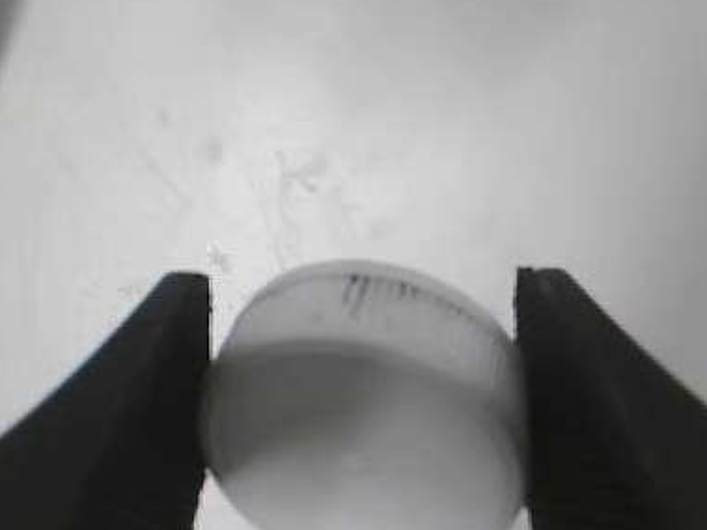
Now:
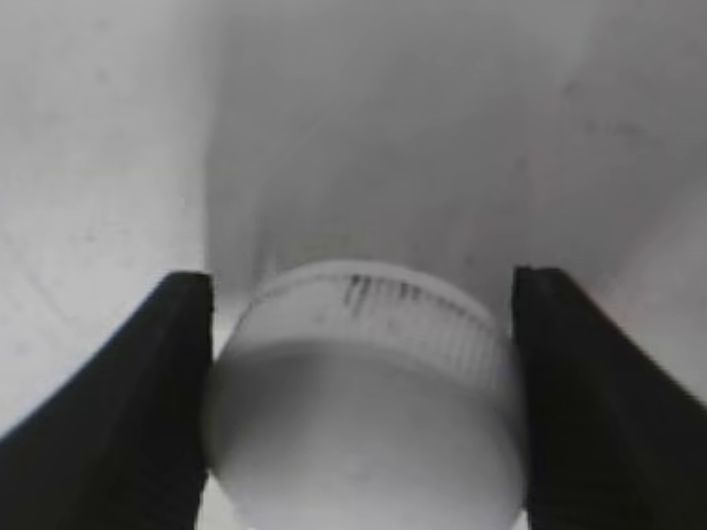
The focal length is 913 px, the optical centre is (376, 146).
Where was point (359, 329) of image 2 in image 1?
moved
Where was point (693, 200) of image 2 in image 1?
[677, 322]
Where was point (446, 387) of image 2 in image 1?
moved
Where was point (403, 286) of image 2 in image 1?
moved
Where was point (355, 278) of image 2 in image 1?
moved
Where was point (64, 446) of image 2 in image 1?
on the gripper
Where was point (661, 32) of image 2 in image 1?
[681, 238]
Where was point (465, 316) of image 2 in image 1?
moved
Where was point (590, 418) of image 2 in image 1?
on the gripper
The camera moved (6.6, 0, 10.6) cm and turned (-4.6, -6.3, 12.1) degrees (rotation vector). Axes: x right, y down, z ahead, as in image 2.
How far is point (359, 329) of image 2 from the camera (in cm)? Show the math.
Same point in image 1: it moved, so can't triangulate
Depth ≈ 10.1 cm
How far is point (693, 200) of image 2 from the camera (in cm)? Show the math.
Same point in image 1: (677, 322)
Lens distortion: small
Corrected for the turn = (677, 322) rotated by (4.6, 6.3, -12.1) degrees = (813, 174)
Disparity in x = 813 − 693 = 120 px
Pixels from centre = 813 − 376 = 437 px
Depth = (focal length × move right − pixels from centre × move ahead) / disparity = (913 × 6.6 − 437 × 10.6) / 120 = (6025.8 − 4632.2) / 120 = 1393.6 / 120 = 11.6 cm
